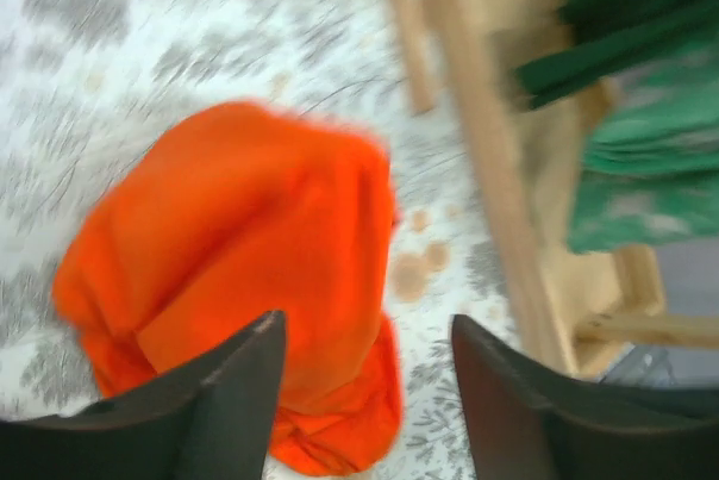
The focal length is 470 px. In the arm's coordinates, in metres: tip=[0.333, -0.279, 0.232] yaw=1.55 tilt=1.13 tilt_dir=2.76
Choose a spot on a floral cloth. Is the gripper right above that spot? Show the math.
Floral cloth: pixel (110, 60)
Spot straight below the gripper: (185, 326)
Offset right in the picture ≈ -0.059 m
Offset up in the picture ≈ 0.171 m
Picture right, in the arm's axes = (cos(yaw), sin(yaw)) = (cos(1.55), sin(1.55)) = (0.021, 1.000)
Picture up, in the arm's axes = (-sin(yaw), cos(yaw)) = (-1.000, 0.021)
Move = offset right × picture right + offset up × picture up = -0.059 × (0.021, 1.000) + 0.171 × (-1.000, 0.021) = (-0.172, -0.055) m
New position = tip + move = (0.333, -0.279) + (-0.172, -0.055) = (0.161, -0.334) m
Length of the move = √((-0.172)² + (-0.055)²) = 0.181 m
Lined up (within 0.02 m)? 0.181 ≥ 0.02, so no
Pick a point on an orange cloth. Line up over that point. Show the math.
Orange cloth: pixel (151, 260)
Spot straight below the gripper: (185, 326)
Offset right in the picture ≈ -0.040 m
Offset up in the picture ≈ 0.031 m
Picture right, in the arm's axes = (cos(yaw), sin(yaw)) = (cos(1.55), sin(1.55)) = (0.021, 1.000)
Picture up, in the arm's axes = (-sin(yaw), cos(yaw)) = (-1.000, 0.021)
Move = offset right × picture right + offset up × picture up = -0.040 × (0.021, 1.000) + 0.031 × (-1.000, 0.021) = (-0.032, -0.039) m
New position = tip + move = (0.333, -0.279) + (-0.032, -0.039) = (0.301, -0.318) m
Length of the move = √((-0.032)² + (-0.039)²) = 0.050 m
Lined up already (within 0.02 m)? 0.050 ≥ 0.02, so no
